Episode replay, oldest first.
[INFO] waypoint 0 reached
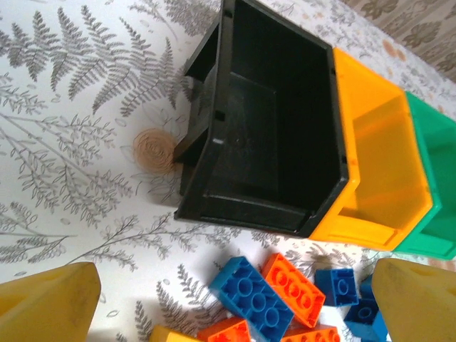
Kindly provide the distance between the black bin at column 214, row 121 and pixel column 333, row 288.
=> Around 18.6 centimeters
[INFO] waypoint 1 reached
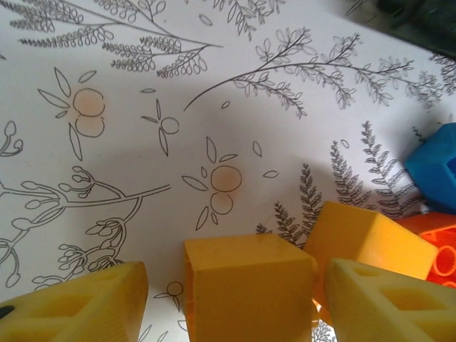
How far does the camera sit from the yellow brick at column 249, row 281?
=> Around 8.2 centimeters
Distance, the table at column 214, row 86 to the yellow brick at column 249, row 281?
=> Around 7.3 centimeters
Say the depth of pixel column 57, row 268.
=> Around 9.8 centimeters
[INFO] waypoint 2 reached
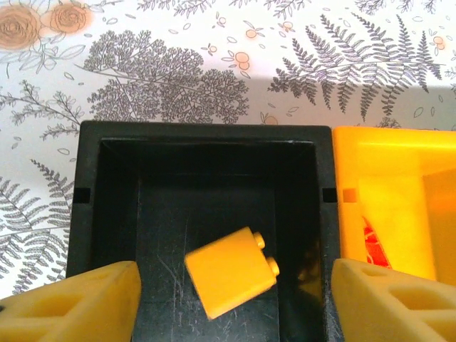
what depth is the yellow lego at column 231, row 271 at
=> Around 15.9 centimeters
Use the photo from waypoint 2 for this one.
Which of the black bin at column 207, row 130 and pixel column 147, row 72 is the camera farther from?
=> Pixel column 147, row 72
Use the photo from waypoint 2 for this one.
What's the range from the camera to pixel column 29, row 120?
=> Around 20.2 centimeters
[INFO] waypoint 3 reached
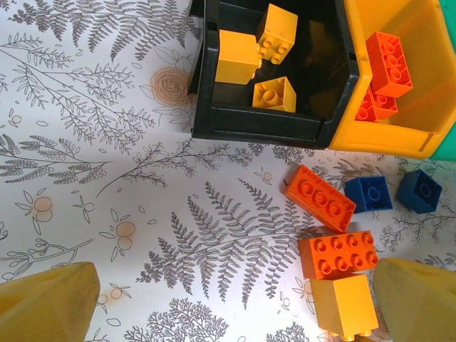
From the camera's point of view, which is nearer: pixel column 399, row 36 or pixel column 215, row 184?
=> Pixel column 215, row 184
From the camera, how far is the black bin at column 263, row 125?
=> Around 21.9 centimeters
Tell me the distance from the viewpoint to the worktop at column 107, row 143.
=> Around 21.6 centimeters
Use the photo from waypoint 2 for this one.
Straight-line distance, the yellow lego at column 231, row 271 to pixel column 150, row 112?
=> Around 13.0 centimeters
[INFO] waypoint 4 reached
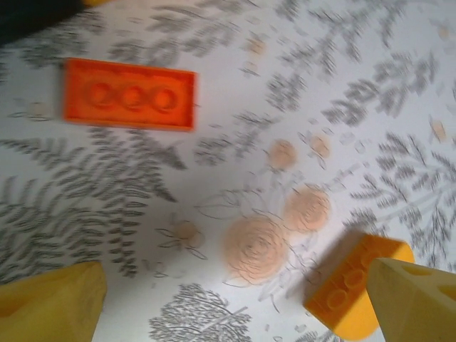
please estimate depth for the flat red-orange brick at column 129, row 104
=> Around 14.3 centimeters
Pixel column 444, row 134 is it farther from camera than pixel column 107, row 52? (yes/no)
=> Yes
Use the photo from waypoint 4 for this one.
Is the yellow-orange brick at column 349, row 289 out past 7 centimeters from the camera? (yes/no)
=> Yes
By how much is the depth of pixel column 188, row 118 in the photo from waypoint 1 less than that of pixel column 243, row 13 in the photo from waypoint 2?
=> 12.8 centimeters
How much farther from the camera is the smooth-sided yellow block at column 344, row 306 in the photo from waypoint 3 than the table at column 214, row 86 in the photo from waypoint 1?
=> 9.1 centimeters
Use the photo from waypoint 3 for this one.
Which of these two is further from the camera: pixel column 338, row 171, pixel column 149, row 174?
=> Pixel column 338, row 171
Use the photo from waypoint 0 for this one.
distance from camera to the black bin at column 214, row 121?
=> Around 16.7 centimeters
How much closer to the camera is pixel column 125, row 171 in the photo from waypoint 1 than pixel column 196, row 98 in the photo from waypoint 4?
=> 4.6 centimeters
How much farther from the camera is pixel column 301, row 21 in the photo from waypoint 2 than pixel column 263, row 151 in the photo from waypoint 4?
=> 7.1 centimeters
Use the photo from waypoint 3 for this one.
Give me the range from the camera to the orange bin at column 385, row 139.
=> Around 25.4 centimeters
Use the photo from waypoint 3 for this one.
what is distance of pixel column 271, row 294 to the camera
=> Around 22.0 centimeters
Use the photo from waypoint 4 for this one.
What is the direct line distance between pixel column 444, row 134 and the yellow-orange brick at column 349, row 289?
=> Around 13.9 centimeters
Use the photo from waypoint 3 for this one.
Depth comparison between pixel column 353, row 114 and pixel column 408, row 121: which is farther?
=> Pixel column 408, row 121
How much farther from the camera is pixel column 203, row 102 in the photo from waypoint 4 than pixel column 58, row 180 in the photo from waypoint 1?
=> 6.6 centimeters
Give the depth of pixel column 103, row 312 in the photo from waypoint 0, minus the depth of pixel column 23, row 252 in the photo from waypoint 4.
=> 3.8 centimeters
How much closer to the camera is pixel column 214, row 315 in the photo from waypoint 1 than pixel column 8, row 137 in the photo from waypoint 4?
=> 5.9 centimeters
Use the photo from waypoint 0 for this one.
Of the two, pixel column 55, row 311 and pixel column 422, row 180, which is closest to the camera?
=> Pixel column 55, row 311
